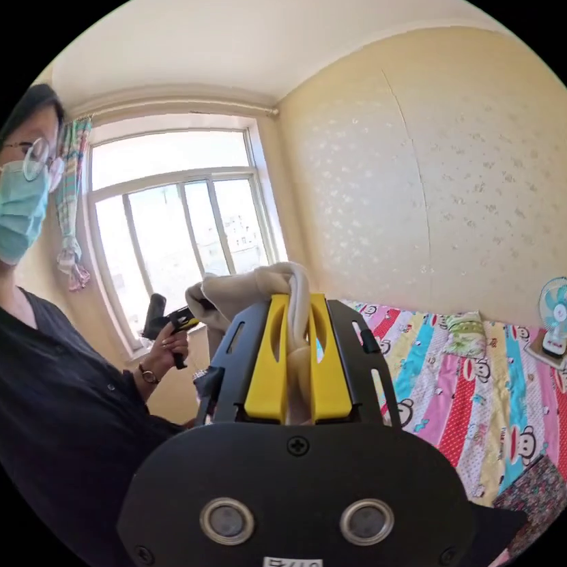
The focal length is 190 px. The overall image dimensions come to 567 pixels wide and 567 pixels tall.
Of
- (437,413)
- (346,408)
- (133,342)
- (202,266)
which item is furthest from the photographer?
(202,266)

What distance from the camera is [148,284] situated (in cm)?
131.5

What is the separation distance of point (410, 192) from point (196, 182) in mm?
1828

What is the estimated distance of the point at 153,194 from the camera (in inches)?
52.30

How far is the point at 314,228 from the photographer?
198.9 centimetres

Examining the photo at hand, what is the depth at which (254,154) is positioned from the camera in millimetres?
1894

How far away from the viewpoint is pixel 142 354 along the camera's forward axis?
1.12 metres

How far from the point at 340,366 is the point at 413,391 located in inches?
38.51

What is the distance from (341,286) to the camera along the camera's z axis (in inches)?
77.52

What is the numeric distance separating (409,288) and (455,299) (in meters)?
0.41

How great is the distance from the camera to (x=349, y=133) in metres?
1.33

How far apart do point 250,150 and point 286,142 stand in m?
0.42

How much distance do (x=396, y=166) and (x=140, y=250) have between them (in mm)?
2086

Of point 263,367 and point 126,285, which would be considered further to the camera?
point 126,285

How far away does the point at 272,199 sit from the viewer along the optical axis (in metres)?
1.91

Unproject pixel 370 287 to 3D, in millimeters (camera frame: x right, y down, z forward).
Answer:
(829, 31, 1711)

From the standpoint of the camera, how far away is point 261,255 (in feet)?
6.75

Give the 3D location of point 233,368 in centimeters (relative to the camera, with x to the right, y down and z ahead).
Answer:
(-2.1, 3.4, 7.1)

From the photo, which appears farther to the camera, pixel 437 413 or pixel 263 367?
pixel 437 413

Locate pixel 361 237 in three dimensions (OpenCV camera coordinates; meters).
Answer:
(0.702, -0.425, 1.626)

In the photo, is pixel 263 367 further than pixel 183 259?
No

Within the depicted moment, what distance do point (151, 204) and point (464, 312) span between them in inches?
105.48

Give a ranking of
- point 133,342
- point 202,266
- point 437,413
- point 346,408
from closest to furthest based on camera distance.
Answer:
1. point 346,408
2. point 437,413
3. point 133,342
4. point 202,266
